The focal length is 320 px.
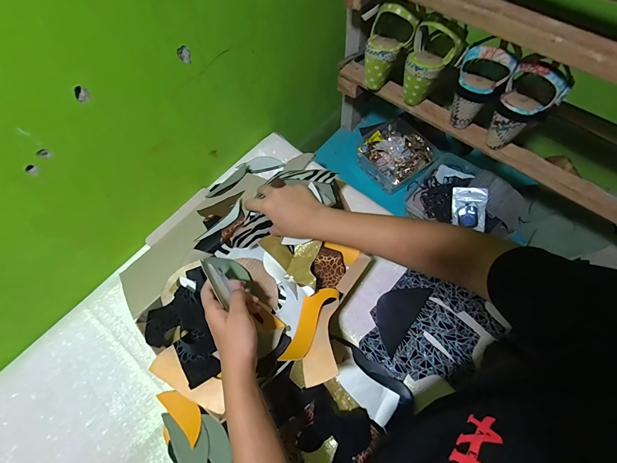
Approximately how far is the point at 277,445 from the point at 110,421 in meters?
0.361

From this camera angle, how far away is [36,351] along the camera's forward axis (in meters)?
0.571

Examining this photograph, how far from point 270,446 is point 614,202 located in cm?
60.1

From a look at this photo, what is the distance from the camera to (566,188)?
0.534m

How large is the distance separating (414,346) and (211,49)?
0.577m

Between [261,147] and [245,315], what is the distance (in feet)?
1.482

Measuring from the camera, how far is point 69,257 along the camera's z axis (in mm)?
529

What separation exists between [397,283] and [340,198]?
0.203 metres

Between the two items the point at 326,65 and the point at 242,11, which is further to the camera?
the point at 326,65

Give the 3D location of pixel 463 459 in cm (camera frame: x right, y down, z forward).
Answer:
(10.3, 15.2, 21.3)

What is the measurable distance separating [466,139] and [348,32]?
331 mm

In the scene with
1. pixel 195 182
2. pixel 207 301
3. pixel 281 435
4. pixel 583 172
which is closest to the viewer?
pixel 207 301

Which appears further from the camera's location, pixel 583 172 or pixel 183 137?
pixel 583 172

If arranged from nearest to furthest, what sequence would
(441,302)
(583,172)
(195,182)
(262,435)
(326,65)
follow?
(262,435)
(441,302)
(195,182)
(326,65)
(583,172)

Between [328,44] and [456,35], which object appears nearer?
[456,35]

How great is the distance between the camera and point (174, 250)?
558mm

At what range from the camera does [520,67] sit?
1.559 feet

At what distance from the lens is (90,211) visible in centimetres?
51.5

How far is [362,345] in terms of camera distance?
0.552 m

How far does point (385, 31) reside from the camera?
2.173ft

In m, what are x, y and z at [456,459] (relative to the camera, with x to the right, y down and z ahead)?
(0.100, 0.155, 0.217)

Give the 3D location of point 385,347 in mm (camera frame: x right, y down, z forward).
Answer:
(130, 198, 545)

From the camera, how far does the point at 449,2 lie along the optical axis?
17.50 inches
